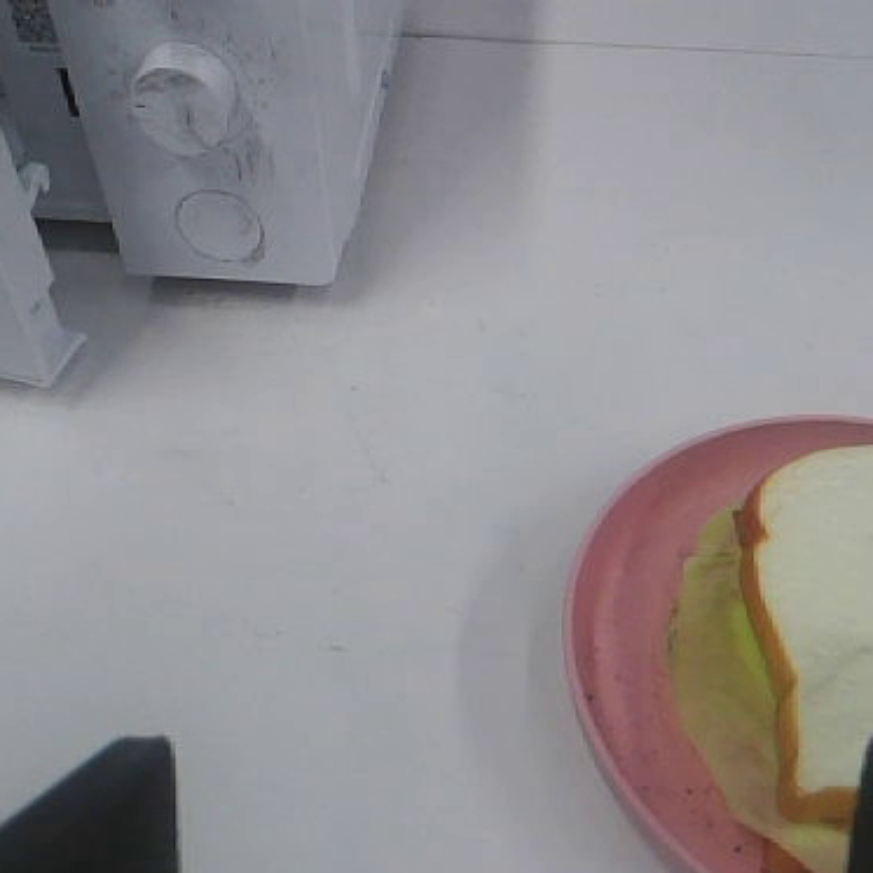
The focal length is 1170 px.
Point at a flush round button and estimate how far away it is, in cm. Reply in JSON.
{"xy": [221, 223], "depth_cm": 49.3}
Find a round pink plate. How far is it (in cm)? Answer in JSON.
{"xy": [621, 597], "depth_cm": 42.1}
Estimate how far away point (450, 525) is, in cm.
45.4
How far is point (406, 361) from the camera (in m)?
0.512
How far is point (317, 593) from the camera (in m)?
0.432
